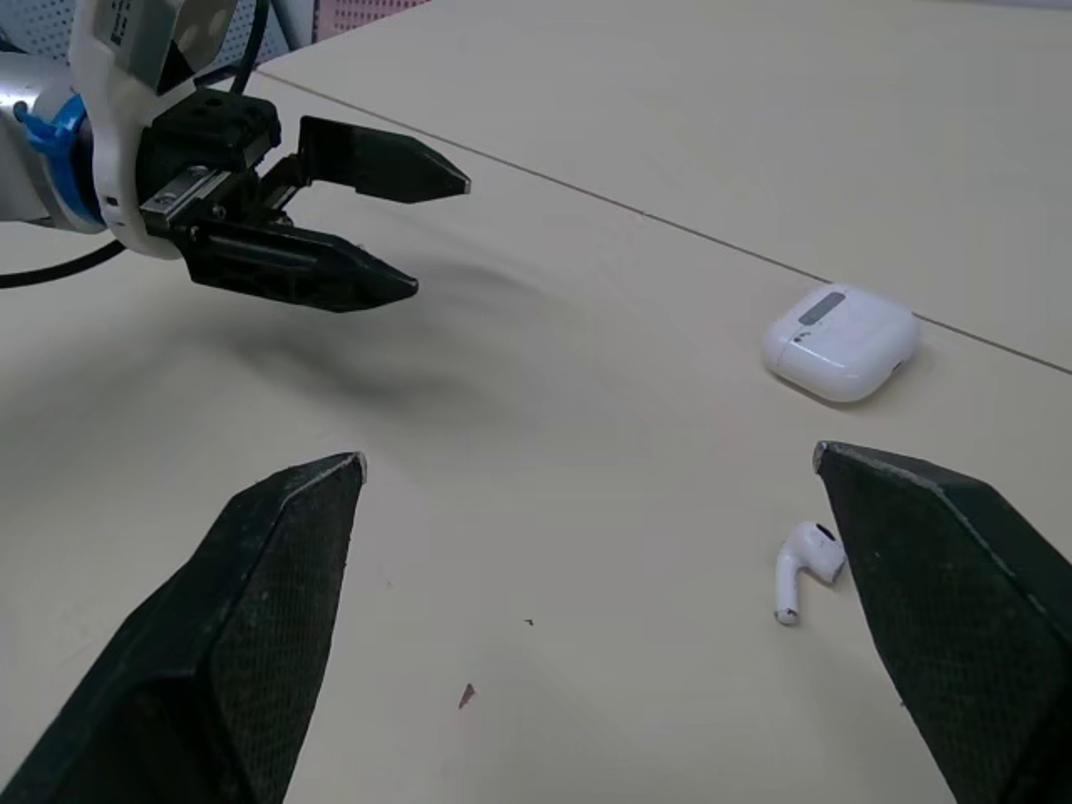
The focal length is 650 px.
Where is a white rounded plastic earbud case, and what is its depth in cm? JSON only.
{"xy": [840, 344], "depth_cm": 22.9}
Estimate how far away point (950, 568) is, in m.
0.070
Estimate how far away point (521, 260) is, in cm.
32.9
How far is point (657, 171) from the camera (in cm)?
37.7
